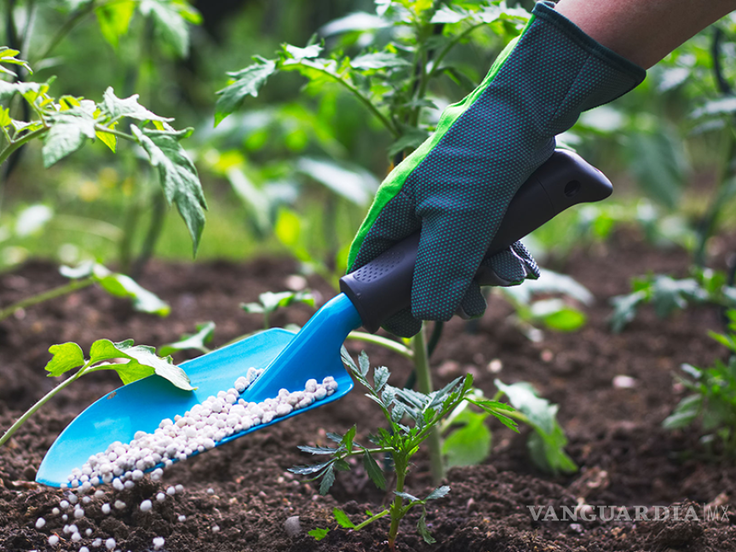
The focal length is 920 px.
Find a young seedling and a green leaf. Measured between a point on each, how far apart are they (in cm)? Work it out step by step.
Young seedling: pixel (394, 443), depth ≈ 43.6 cm
Green leaf: pixel (176, 175), depth ≈ 40.7 cm
Gap in the image plane ≈ 16.0 cm
Depth gap = 43.6 − 40.7 = 2.9 cm
Total distance = √(gap in the image plane² + depth gap²) = √(16.0² + 2.9²) = 16.3 cm
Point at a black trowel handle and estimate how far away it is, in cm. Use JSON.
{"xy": [516, 224], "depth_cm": 46.8}
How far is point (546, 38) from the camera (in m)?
0.44
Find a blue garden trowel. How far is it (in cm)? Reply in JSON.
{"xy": [314, 335], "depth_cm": 48.4}
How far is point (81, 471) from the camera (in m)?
0.45
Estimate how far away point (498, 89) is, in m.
0.45
